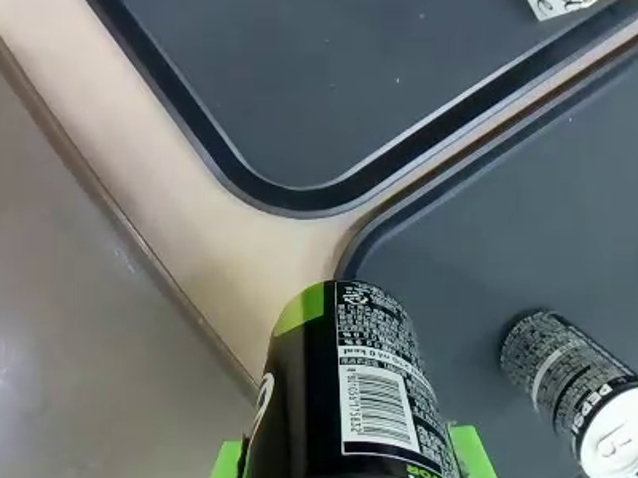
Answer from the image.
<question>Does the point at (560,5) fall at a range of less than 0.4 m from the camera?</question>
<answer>Yes.</answer>
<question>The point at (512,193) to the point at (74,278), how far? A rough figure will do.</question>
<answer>It comes to 0.25 m.</answer>
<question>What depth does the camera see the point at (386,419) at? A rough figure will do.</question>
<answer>The point at (386,419) sits about 0.12 m away.</answer>
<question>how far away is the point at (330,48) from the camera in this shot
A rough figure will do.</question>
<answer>0.29 m or so.</answer>
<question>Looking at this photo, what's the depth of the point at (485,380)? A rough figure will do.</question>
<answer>Around 0.35 m.</answer>
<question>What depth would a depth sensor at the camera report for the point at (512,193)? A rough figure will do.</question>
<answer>It's about 0.32 m away.</answer>
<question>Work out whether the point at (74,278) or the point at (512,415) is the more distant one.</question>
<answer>Farther: the point at (512,415)</answer>
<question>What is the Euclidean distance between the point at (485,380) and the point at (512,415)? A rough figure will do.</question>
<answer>Estimated: 0.04 m.</answer>
